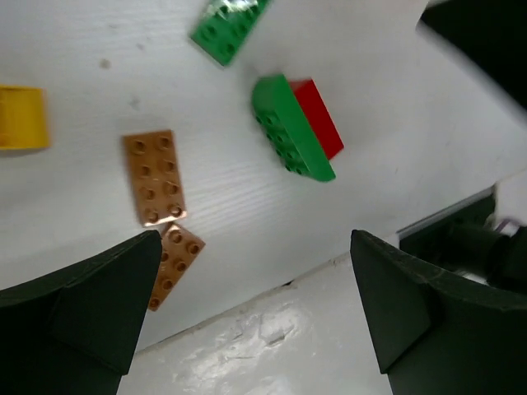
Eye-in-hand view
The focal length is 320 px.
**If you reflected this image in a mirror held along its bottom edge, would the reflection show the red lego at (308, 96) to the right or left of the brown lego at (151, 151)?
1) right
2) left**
1

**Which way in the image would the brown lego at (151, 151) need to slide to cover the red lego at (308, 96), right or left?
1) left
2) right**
2

